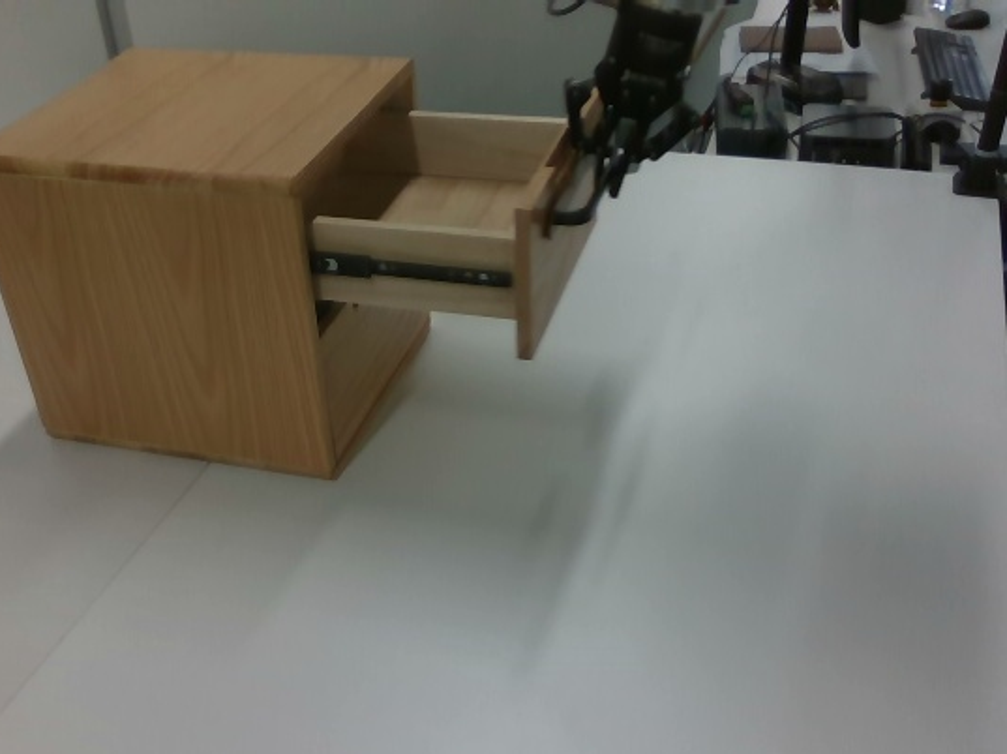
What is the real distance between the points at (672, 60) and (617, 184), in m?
0.13
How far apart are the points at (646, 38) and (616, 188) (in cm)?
14.9
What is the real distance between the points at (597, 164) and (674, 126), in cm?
7.8
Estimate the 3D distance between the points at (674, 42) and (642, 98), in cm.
6.4
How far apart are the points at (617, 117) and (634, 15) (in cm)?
9.3
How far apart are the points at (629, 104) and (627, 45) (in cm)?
5.9
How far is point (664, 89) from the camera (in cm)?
105.3
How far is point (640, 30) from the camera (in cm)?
100.4
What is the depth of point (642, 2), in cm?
100.3
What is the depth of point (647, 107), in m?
1.05
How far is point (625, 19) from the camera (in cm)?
101.3
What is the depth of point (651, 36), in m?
1.00
